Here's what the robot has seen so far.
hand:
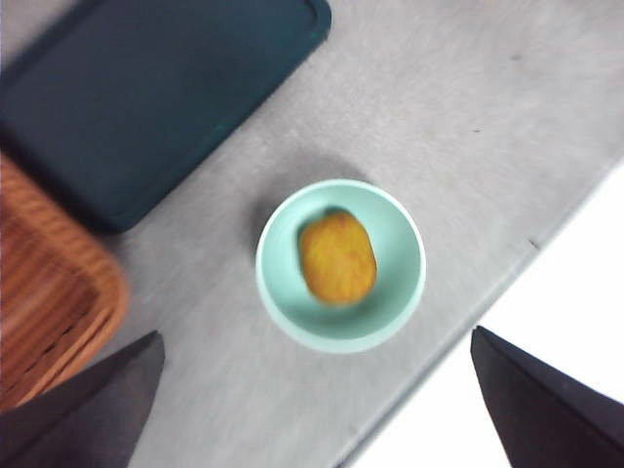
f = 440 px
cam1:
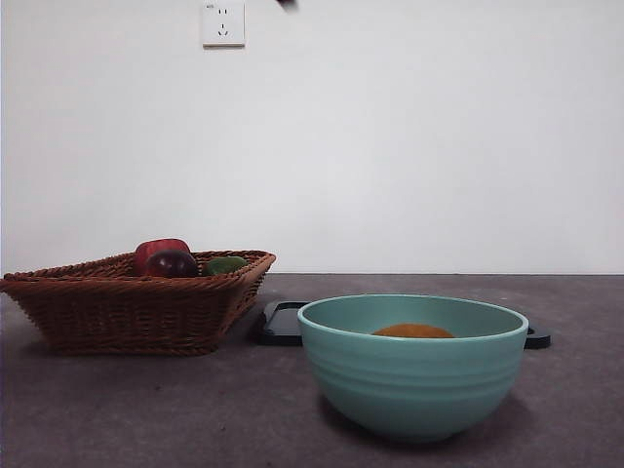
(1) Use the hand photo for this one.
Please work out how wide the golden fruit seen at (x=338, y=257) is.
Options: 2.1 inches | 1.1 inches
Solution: 2.1 inches
